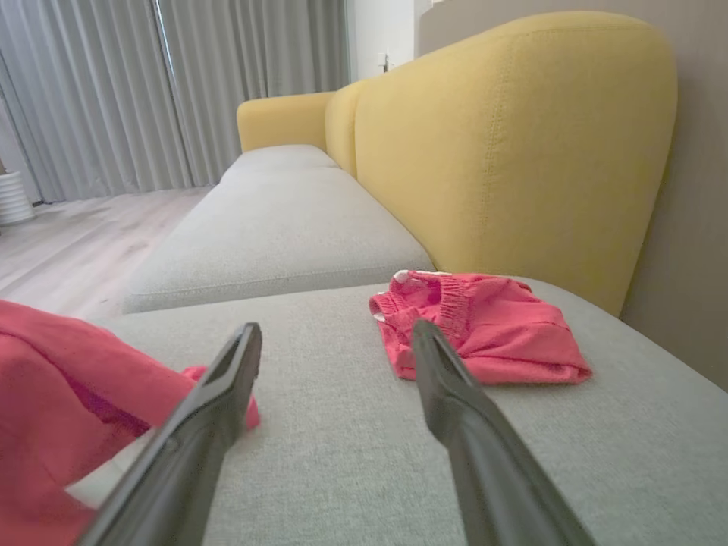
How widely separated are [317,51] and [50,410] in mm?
3714

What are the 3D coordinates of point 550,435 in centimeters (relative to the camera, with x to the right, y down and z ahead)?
(12.1, 10.5, 24.2)

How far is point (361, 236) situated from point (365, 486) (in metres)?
0.530

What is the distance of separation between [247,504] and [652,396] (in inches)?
11.59

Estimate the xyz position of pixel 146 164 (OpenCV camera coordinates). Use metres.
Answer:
(-2.012, -1.007, 3.364)

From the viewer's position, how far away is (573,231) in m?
0.589

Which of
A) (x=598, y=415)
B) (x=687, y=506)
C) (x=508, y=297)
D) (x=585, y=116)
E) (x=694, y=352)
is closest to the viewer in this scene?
(x=687, y=506)

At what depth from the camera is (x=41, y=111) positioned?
3.040 meters

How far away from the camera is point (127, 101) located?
10.319ft

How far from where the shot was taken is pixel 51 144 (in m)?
3.142

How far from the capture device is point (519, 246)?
591 millimetres

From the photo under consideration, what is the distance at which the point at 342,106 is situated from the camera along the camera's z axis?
1.787 m

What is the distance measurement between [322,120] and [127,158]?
199.7 centimetres

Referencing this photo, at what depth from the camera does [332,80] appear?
3.402m

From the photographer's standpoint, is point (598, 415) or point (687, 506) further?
point (598, 415)

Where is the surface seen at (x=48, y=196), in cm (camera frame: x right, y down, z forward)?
(-297.6, -74.1, 329.3)

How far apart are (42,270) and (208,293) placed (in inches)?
65.99

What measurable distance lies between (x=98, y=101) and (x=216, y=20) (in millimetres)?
1223

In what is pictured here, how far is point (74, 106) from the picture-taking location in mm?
3074

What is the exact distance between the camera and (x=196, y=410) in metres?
0.072

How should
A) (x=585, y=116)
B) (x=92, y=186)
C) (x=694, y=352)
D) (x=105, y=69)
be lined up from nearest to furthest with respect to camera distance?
(x=585, y=116), (x=694, y=352), (x=105, y=69), (x=92, y=186)

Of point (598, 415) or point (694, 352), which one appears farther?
point (694, 352)

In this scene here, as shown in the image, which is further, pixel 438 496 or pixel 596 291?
pixel 596 291
